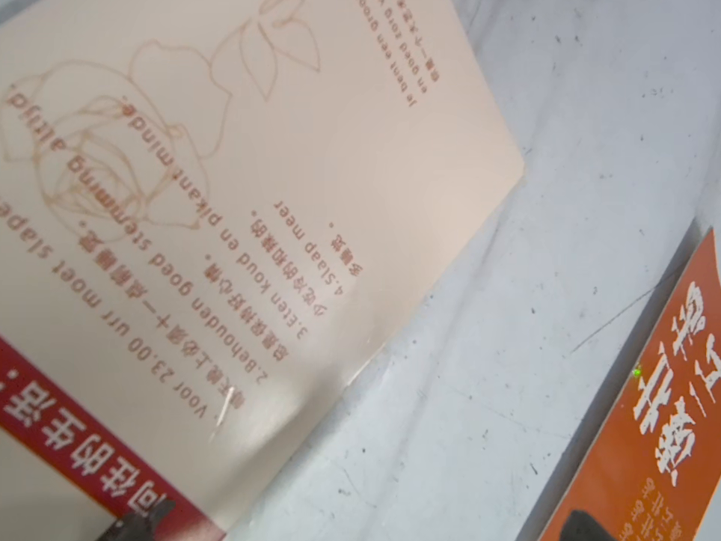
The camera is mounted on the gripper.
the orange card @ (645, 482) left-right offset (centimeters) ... 12 right
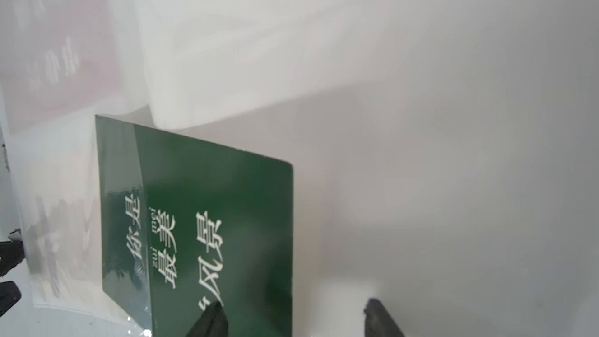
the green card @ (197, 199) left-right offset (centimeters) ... 4 left
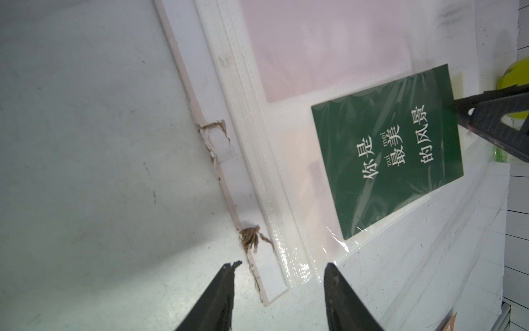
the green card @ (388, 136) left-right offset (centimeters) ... 10 right
